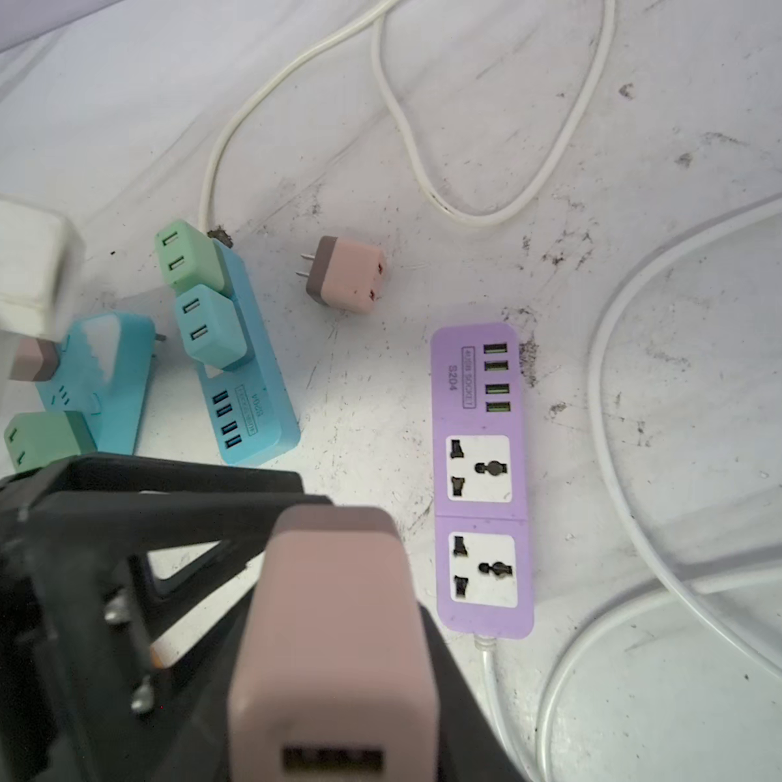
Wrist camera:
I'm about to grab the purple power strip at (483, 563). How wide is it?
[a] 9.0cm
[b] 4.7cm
[b] 4.7cm
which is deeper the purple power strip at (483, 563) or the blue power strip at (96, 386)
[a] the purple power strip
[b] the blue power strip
[b] the blue power strip
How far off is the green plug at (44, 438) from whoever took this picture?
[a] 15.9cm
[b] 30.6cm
[b] 30.6cm
